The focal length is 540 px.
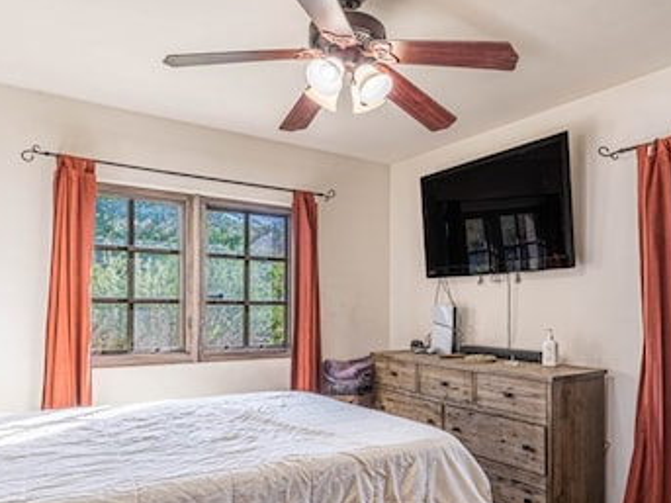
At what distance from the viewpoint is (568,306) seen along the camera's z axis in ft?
10.7

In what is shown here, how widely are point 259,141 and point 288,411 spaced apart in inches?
90.9

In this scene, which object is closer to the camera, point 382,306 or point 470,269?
point 470,269

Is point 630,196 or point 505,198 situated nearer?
point 630,196

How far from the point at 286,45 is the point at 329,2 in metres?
1.06

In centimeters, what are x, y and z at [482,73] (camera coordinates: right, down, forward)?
(82, -96, 299)

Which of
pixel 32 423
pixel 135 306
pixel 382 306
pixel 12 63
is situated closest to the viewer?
pixel 32 423

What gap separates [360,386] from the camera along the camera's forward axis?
4.21 meters

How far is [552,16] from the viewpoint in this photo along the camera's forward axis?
2388 millimetres

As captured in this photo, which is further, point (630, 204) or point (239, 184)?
point (239, 184)

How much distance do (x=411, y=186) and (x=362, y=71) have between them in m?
2.58

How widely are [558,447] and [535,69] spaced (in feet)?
6.70

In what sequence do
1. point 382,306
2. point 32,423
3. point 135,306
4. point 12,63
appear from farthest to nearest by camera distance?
point 382,306
point 135,306
point 12,63
point 32,423

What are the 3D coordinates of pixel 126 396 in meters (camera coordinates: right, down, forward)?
(-1.34, 0.97, 3.74)

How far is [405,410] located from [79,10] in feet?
9.61

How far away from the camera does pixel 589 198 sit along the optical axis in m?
3.17

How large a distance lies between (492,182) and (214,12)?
6.50 feet

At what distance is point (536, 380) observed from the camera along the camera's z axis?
109 inches

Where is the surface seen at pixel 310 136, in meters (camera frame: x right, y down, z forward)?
(-0.16, -0.84, 4.24)

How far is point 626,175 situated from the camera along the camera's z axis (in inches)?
117

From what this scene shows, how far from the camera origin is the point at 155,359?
385cm

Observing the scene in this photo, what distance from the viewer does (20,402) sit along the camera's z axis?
11.3 feet

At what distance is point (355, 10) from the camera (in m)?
2.28
